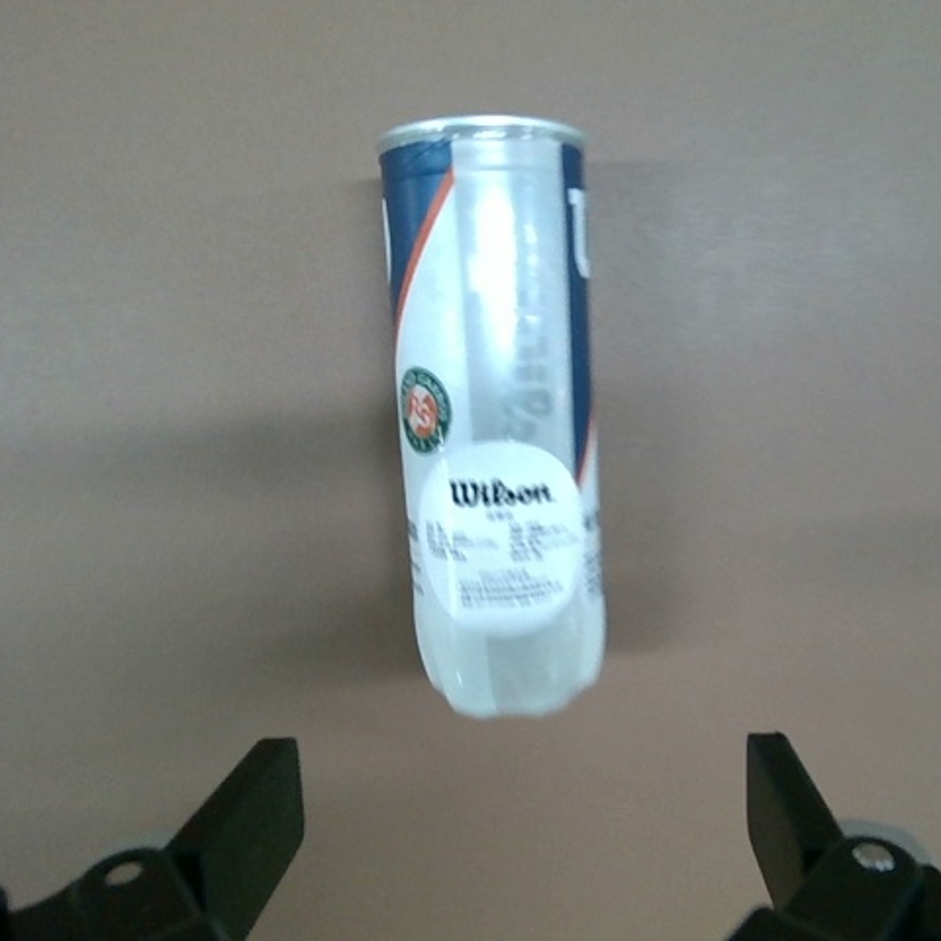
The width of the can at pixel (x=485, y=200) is 69 mm.
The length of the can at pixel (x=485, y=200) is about 208 mm.
